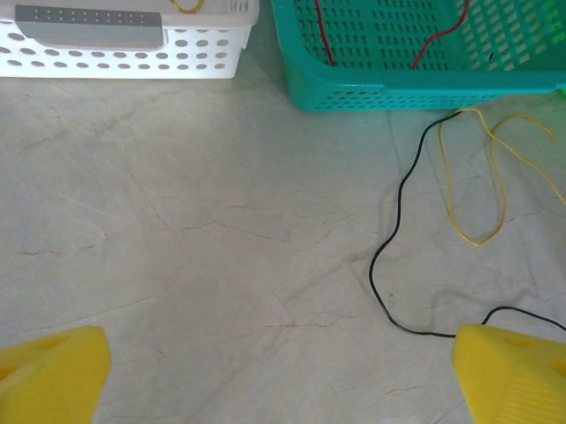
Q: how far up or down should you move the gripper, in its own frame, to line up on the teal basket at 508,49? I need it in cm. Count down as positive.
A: -7
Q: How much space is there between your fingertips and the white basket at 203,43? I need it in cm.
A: 22
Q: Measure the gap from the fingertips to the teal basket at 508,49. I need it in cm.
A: 36
